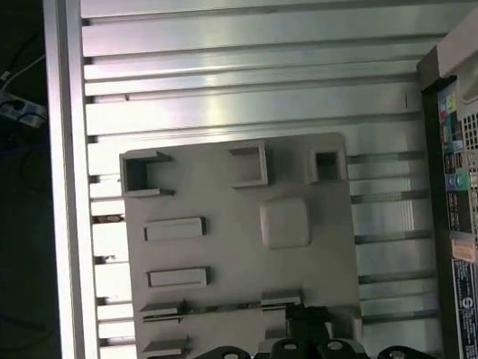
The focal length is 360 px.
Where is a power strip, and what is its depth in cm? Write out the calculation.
Location: (33, 111)
Edges: (16, 120), (24, 99)
Size in pixels = √((24 - 16)² + (120 - 99)²) = 22 px
Real size ≈ 7.3 cm
Depth = focal length · real size / size in pixels = 360 · 7.3 / 22 = 119.5 cm
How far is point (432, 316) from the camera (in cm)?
35.1
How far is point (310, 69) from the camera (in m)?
0.359
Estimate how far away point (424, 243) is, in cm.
35.3
